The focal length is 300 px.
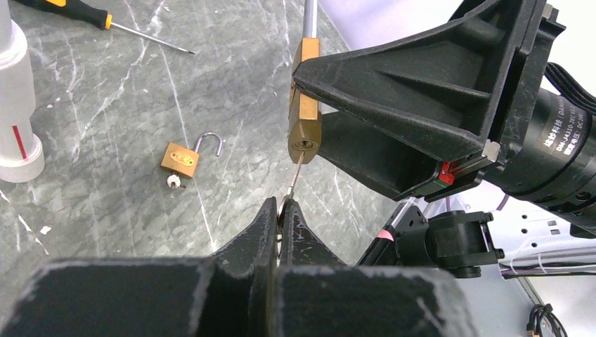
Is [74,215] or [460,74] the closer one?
[460,74]

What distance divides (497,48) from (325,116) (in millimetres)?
95

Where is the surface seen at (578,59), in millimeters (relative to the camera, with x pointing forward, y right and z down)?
(479, 448, -177)

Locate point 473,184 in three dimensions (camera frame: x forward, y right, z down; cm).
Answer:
(14.2, 8.3, 0.7)

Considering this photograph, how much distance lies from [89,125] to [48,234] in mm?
112

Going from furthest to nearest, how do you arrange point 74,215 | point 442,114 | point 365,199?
point 365,199
point 74,215
point 442,114

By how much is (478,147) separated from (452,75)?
4.2cm

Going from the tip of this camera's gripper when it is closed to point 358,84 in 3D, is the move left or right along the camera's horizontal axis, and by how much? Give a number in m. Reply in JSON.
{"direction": "right", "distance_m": 0.033}

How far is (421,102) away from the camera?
0.133 meters

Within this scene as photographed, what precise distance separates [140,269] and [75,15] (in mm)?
410

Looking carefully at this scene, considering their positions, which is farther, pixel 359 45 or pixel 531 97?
pixel 359 45

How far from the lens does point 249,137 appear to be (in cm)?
41.7

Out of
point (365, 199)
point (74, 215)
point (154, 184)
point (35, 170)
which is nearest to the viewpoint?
point (35, 170)

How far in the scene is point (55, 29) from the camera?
0.322 metres

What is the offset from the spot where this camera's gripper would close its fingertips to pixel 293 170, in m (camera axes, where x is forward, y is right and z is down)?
(0.291, 0.001, -0.018)

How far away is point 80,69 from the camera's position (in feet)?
1.057

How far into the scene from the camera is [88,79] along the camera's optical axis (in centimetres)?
32.3

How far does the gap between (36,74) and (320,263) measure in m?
0.365

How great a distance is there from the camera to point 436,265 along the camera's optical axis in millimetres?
432

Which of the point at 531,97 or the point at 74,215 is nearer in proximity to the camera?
the point at 531,97

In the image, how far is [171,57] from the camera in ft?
1.283

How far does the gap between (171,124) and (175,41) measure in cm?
12.6

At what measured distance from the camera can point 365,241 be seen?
0.473 metres

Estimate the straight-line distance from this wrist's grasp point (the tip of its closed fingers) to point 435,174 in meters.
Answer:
0.077

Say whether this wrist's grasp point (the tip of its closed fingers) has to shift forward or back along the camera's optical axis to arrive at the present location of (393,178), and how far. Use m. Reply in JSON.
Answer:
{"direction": "forward", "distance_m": 0.042}

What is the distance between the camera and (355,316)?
3.0 cm

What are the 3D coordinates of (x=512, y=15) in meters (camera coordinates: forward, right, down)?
(0.136, 0.098, -0.071)
